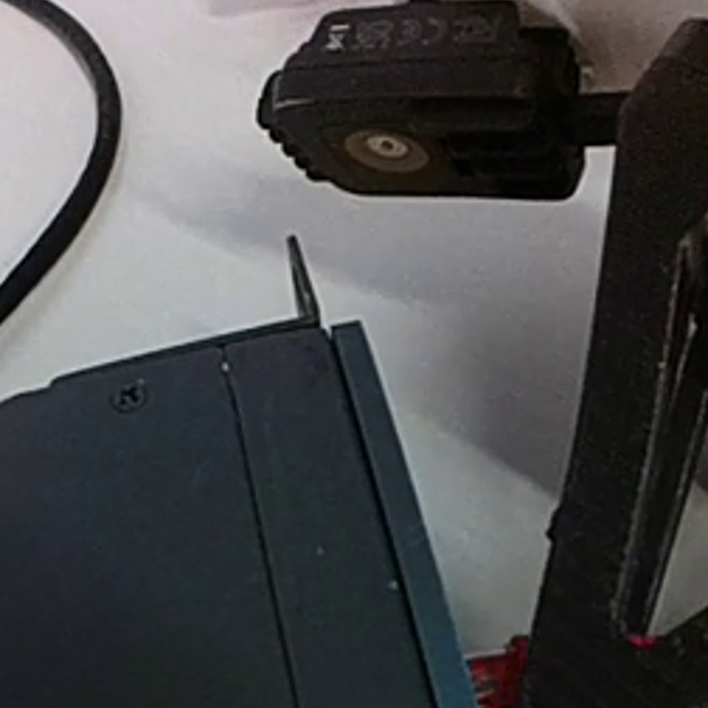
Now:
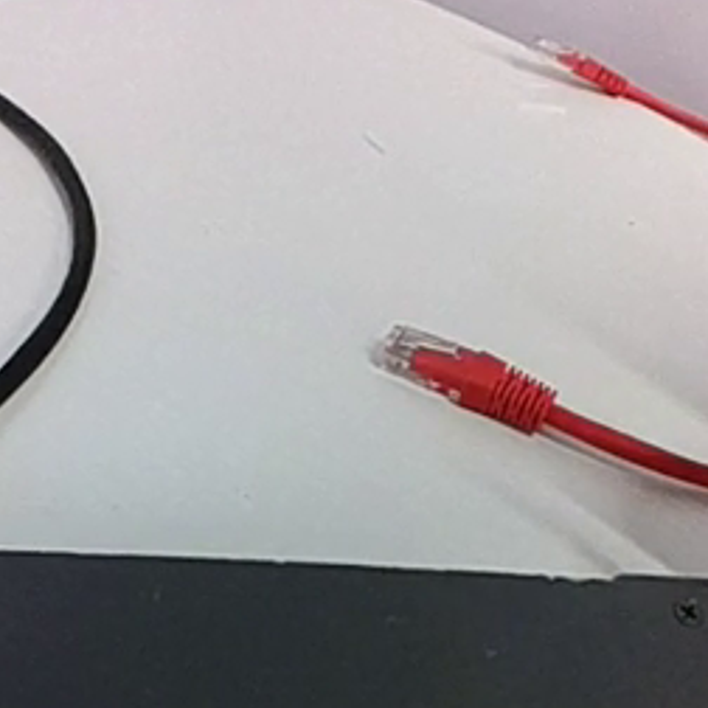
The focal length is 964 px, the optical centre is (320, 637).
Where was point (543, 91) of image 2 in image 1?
out of view
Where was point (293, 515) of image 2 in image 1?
hidden
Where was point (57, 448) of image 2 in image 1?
[95, 324]
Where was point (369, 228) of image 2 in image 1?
hidden
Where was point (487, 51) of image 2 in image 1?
out of view
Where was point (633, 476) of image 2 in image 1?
out of view
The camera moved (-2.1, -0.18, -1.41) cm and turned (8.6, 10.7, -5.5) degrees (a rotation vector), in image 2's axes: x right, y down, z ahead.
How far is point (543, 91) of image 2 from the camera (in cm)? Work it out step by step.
Same point in image 1: out of view, so can't triangulate
Estimated depth: about 33.7 cm
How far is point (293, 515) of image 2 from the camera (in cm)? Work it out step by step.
Same point in image 1: hidden, so can't triangulate
Estimated depth: about 20.5 cm
